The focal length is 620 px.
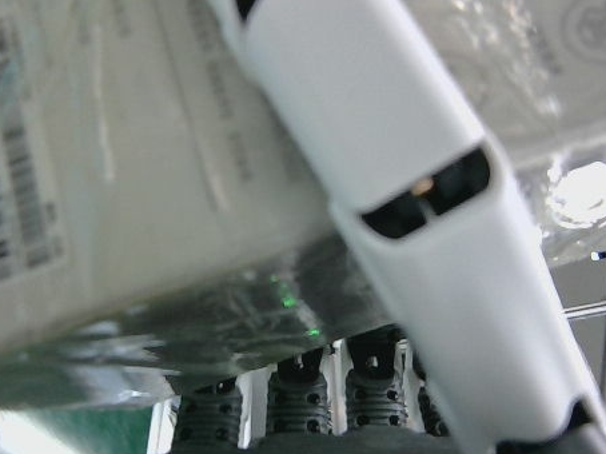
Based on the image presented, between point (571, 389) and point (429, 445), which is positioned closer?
point (571, 389)

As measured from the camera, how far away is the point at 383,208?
0.069m

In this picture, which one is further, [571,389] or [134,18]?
[134,18]

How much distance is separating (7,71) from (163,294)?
0.046 m

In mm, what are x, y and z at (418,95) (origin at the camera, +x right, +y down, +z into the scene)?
(12, -14, 67)

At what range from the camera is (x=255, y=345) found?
12.8cm

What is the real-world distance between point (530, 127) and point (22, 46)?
0.255 ft

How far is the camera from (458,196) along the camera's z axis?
0.068 m

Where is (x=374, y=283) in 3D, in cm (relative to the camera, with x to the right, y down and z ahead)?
(0.9, 0.7, 7.4)

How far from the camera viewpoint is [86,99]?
92 mm

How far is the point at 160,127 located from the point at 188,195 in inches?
0.44

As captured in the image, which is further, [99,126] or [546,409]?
[99,126]

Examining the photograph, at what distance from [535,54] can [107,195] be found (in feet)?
0.205

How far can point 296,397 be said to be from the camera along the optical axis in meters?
0.183

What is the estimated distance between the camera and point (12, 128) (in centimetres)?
9.5

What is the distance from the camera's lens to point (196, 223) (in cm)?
8.2

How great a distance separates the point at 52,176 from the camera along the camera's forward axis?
3.57 inches
